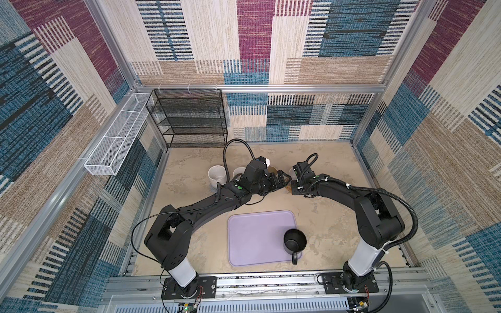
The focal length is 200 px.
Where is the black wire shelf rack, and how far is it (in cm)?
(184, 118), 111.5 cm
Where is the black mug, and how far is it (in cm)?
(295, 240), 83.8 cm
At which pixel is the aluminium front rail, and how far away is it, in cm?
(289, 288), 74.9 cm
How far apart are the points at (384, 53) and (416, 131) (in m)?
0.36
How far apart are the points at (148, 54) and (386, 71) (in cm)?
106.5
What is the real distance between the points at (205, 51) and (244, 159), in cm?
56.8
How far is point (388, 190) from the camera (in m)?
0.98
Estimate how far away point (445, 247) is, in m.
0.69
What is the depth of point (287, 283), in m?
0.77
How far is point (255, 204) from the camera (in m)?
0.74
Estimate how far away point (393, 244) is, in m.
0.51
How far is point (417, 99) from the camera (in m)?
0.78
